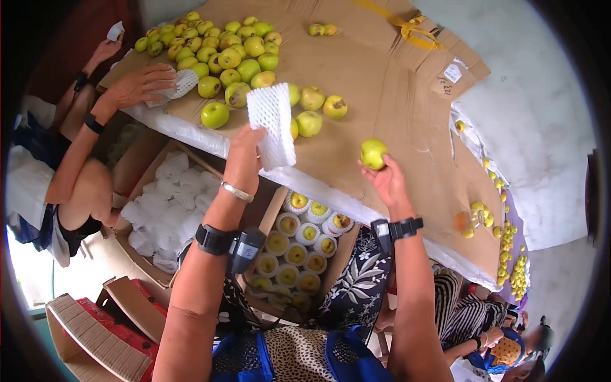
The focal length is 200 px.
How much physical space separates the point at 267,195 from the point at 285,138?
0.421 meters

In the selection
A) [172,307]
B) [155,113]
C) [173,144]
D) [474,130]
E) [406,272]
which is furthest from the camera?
[474,130]

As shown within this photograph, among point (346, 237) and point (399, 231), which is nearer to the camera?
point (399, 231)

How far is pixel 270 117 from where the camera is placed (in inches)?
10.29

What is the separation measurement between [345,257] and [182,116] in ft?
1.981

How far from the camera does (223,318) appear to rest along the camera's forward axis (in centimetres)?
28.8

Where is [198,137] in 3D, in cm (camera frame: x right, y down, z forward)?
(-23.3, -13.3, 37.4)

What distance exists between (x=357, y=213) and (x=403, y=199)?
12.4 cm

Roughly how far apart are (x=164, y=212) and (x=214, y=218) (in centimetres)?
41.0

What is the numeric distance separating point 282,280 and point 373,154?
471mm

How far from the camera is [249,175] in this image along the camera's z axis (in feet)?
0.787

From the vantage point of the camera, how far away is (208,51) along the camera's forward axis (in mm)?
380

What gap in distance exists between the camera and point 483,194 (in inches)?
26.51

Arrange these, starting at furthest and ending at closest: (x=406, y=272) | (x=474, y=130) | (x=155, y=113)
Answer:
(x=474, y=130) → (x=155, y=113) → (x=406, y=272)

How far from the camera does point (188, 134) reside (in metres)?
0.372

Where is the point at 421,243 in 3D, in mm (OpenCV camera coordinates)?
(226, 88, 316)

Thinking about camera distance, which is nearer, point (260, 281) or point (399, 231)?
point (399, 231)

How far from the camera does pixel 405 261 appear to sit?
0.322m

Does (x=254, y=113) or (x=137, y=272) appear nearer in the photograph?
(x=254, y=113)

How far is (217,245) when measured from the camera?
230mm

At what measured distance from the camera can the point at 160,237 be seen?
0.505 meters

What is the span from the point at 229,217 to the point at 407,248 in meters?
0.314

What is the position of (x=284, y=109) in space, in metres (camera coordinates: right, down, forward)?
(-0.028, -0.126, 0.258)
